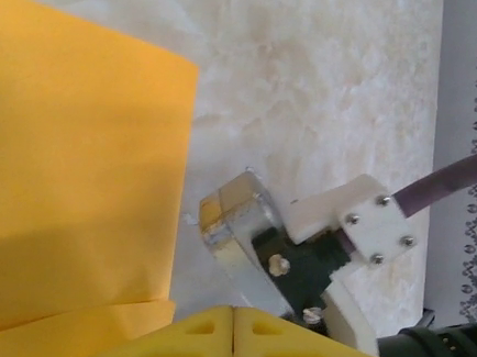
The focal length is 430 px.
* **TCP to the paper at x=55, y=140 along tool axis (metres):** 0.06
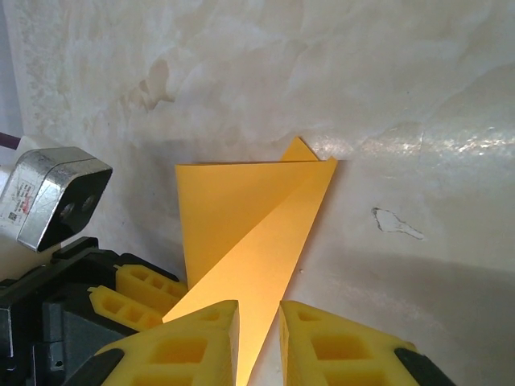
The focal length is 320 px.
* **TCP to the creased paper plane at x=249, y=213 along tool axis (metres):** 0.06
